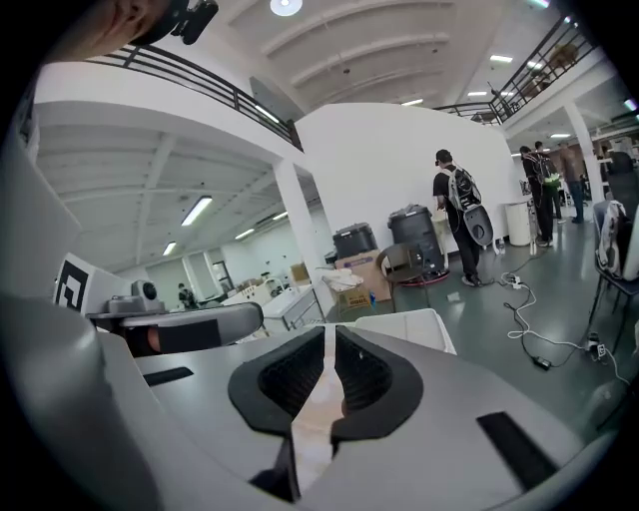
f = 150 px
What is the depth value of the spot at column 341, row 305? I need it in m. The spot at column 341, row 305 sits about 2.104 m away.
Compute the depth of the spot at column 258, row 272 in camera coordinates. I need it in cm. Estimated at 574.4 cm.
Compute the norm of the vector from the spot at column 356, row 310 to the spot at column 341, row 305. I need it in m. Somewhere around 0.312 m.
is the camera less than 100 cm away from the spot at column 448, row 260 no
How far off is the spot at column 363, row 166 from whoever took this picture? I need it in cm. Close to 228.1 cm.
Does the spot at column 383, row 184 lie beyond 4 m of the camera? no
